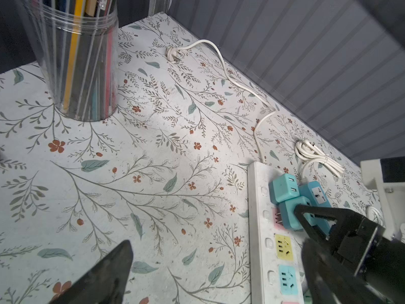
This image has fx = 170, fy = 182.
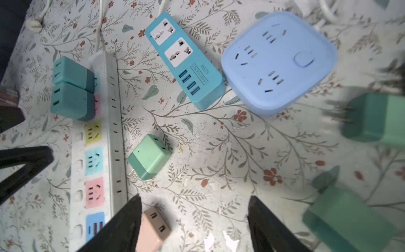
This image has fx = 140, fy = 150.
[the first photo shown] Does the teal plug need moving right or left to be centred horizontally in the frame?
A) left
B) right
A

